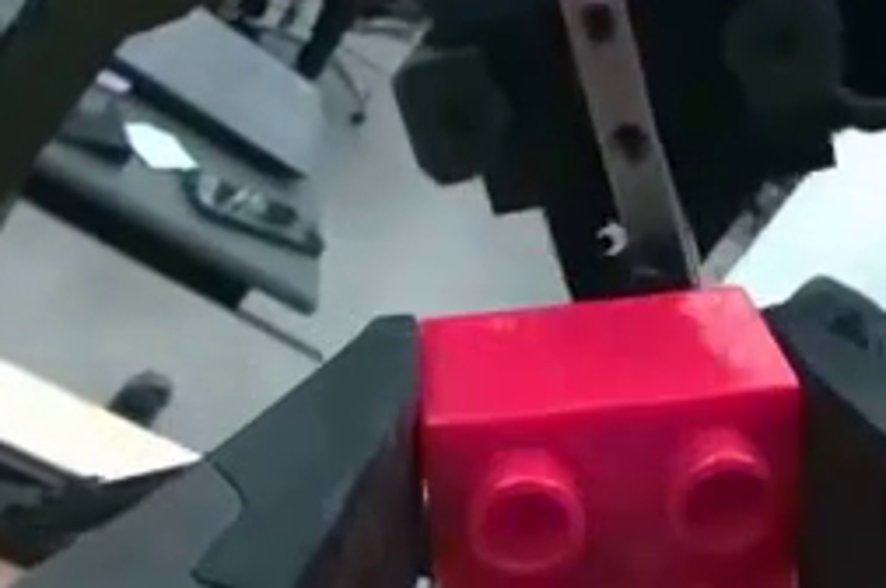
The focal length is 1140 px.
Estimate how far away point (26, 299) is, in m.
2.436
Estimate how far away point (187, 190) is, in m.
1.089
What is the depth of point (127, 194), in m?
1.019
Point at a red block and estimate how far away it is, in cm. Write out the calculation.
Pixel: (611, 407)
Edges: (432, 527), (797, 487)
Size in the image = sqrt((797 - 432)^2 + (527 - 487)^2) = 367 px
Actual size: about 3.1 cm
Depth = focal length * actual size / size in the image = 1140 * 3.1 / 367 = 9.6 cm
